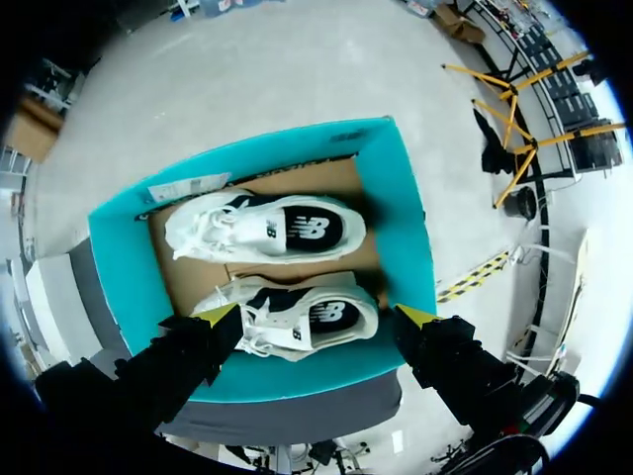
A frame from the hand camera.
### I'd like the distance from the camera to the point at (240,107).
102.8 cm.

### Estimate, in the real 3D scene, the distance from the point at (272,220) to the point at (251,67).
138.0 cm.

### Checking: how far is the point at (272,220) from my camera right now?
24.4 cm.

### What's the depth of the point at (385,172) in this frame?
24.3 cm.

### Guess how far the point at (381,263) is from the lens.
33.7 cm.

